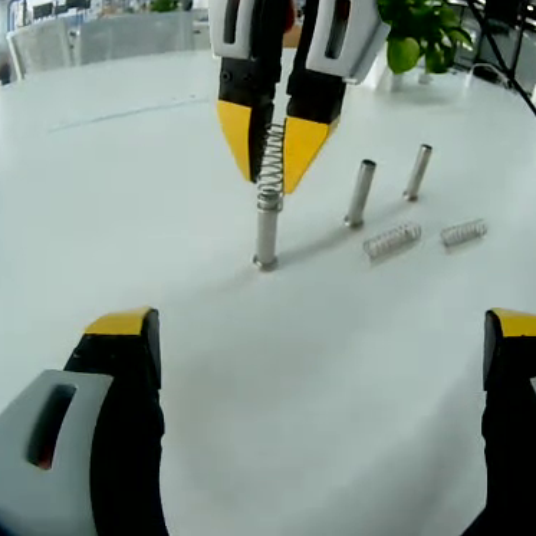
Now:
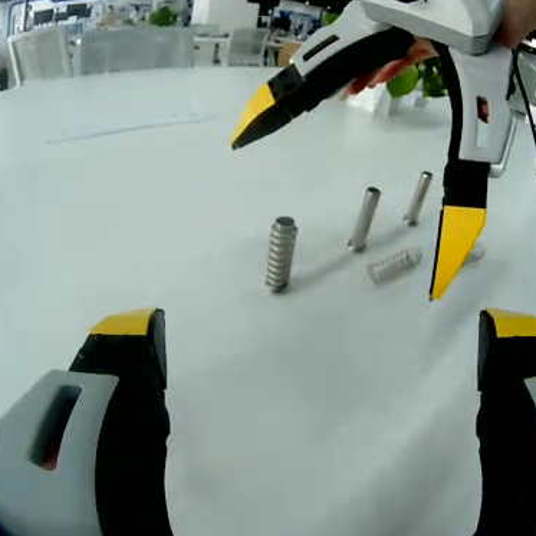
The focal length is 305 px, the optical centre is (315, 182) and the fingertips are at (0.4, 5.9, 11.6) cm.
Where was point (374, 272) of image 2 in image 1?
[371, 248]
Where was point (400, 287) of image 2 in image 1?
[398, 264]
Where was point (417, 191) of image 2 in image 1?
[416, 165]
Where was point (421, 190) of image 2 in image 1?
[421, 164]
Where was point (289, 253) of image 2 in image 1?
[277, 228]
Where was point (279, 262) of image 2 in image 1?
[268, 237]
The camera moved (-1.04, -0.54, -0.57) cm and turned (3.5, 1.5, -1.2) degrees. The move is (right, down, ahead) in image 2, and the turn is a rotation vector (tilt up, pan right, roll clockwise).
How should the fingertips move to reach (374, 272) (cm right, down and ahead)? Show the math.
In image 1: (371, 248)
Lens distortion: too large to triangulate
Estimated depth ≈ 22.2 cm
Right of the camera ≈ 4.5 cm
Down from the camera ≈ 6.8 cm
Offset = (right, down, depth) - fingertips = (4.5, 6.8, 22.2) - (0.4, 5.9, 11.6) = (4.1, 0.9, 10.6) cm
Would the fingertips close on that exact spot? no
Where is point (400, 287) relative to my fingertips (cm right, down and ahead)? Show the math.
In image 1: (398, 264)
Lens distortion: too large to triangulate
Estimated depth ≈ 22.1 cm
Right of the camera ≈ 6.6 cm
Down from the camera ≈ 8.2 cm
Offset = (right, down, depth) - fingertips = (6.6, 8.2, 22.1) - (0.4, 5.9, 11.6) = (6.2, 2.3, 10.5) cm
Would the fingertips close on that exact spot? no
